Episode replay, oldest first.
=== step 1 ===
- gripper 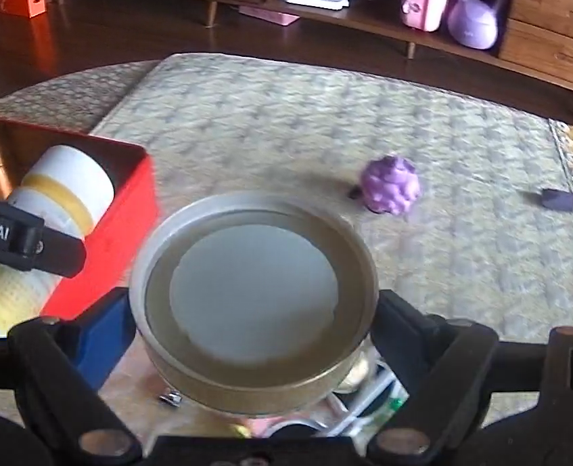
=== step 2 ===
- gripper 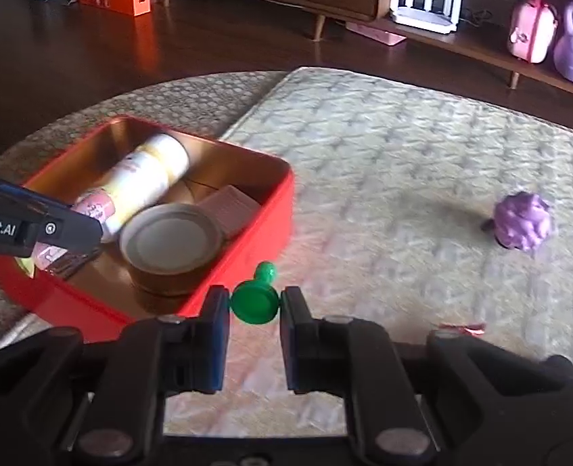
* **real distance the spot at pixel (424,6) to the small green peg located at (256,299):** 74 inches
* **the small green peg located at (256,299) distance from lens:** 5 inches
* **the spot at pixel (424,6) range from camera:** 68 inches
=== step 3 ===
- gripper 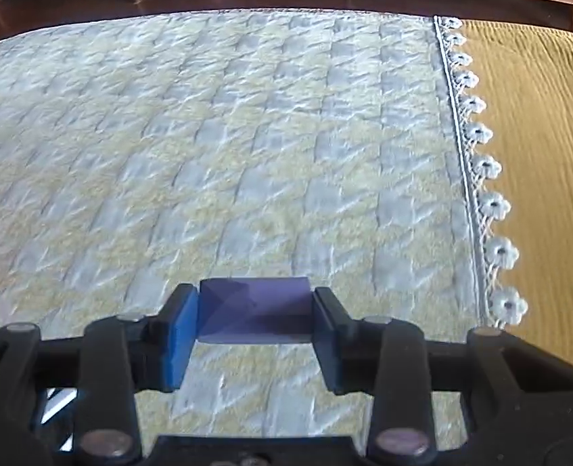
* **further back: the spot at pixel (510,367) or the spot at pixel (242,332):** the spot at pixel (242,332)
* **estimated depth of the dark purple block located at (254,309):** 5 inches
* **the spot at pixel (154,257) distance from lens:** 11 inches
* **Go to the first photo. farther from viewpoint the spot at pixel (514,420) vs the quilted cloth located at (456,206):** the quilted cloth located at (456,206)
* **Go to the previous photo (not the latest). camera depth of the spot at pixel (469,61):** 72 inches
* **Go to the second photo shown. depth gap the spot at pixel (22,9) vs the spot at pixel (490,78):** 24 inches
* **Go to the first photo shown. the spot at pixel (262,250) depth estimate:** 5 inches
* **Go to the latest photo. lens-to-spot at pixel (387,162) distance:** 13 inches
